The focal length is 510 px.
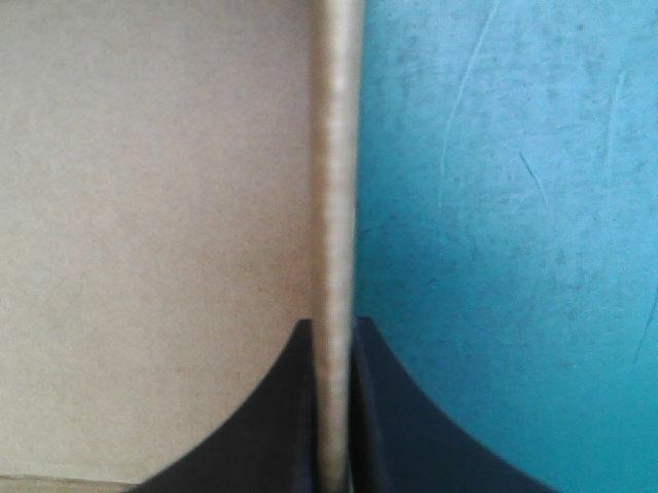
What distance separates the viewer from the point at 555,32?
0.496ft

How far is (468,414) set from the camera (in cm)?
17.2

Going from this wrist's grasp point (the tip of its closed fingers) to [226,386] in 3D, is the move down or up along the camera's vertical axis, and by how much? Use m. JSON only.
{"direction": "down", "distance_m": 0.026}

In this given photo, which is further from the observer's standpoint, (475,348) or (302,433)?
(475,348)

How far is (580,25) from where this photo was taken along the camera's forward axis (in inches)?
5.91

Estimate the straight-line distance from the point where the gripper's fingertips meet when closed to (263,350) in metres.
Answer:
0.060

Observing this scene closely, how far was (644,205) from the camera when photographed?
15.5cm

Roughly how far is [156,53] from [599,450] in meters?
0.192

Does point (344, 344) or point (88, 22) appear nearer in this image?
point (344, 344)

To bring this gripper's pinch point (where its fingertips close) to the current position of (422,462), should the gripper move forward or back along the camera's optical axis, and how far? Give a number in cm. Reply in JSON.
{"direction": "back", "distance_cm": 5.6}

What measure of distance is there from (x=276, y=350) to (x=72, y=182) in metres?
0.089

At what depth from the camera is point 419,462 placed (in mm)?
66

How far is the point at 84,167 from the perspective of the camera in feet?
0.560

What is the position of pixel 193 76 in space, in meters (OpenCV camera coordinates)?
(-0.042, -0.046, 0.161)

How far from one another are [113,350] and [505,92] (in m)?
0.158

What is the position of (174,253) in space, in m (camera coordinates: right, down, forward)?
(-0.052, 0.010, 0.173)

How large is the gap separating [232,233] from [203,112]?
0.132 ft

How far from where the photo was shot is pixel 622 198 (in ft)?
0.511

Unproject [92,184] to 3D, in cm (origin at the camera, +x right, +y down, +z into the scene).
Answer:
(-7.9, -1.3, 17.2)

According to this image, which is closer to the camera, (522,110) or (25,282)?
(522,110)

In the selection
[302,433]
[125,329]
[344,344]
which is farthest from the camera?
[125,329]

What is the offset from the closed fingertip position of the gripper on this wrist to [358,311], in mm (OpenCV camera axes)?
(9, -2, 50)

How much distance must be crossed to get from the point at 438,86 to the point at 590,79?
0.044 m

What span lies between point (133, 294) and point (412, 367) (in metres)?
0.099

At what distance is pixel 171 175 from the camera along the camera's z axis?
168mm

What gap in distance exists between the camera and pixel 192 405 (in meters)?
0.182

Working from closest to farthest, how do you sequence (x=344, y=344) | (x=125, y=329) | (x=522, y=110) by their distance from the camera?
1. (x=344, y=344)
2. (x=522, y=110)
3. (x=125, y=329)
